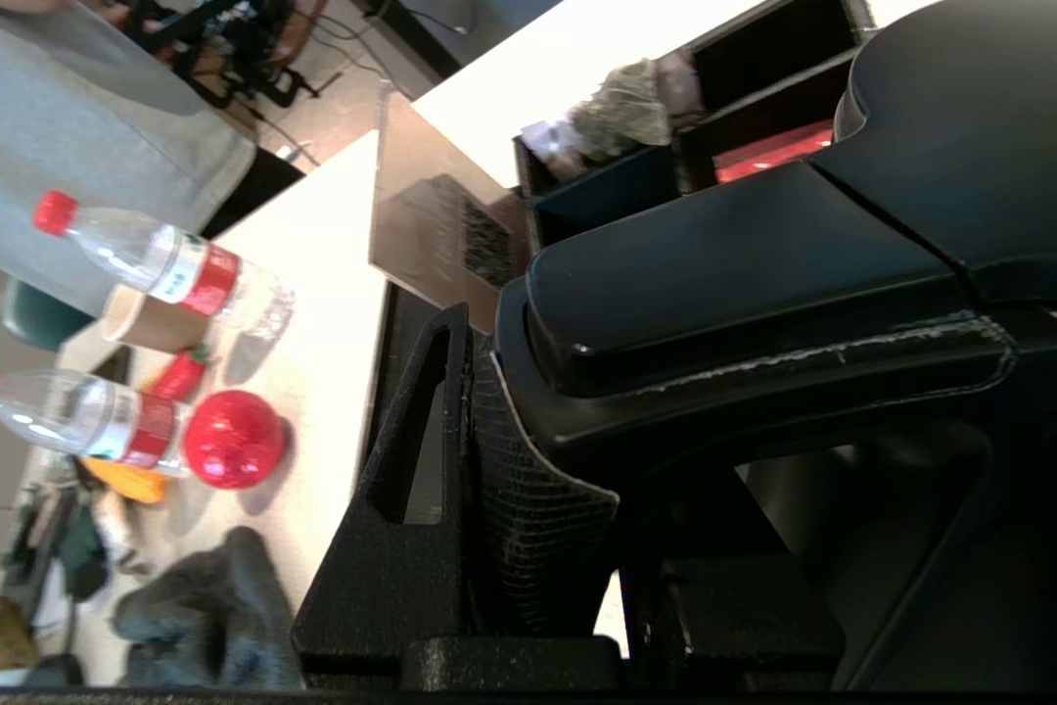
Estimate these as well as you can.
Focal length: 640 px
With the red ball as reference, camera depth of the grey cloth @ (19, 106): farther.
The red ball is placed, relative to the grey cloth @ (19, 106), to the right in this shot.
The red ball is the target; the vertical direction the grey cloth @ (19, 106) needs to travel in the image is down.
